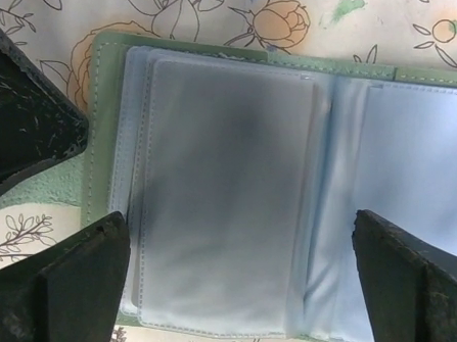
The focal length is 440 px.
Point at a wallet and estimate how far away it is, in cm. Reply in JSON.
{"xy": [253, 142], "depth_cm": 14.6}
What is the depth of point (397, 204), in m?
0.148
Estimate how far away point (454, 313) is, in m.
0.077
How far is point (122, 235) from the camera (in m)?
0.139
